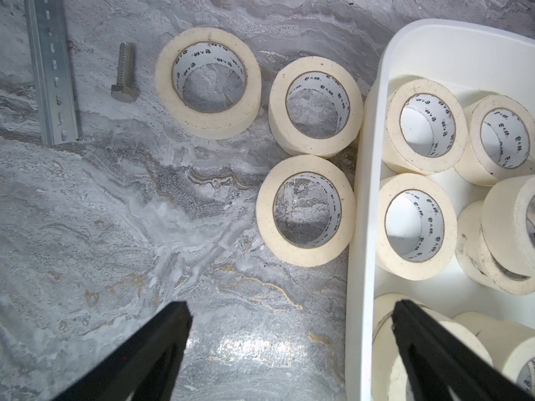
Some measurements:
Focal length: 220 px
Q1. If the top roll at pixel column 201, row 46 were slid left in the camera's view with the gripper held still, would the two get closer?
A1. no

Q2. Would the steel bolt at pixel column 123, row 92 be cut away before the middle if you cropped the photo bit by bit from its left side?
A2. yes

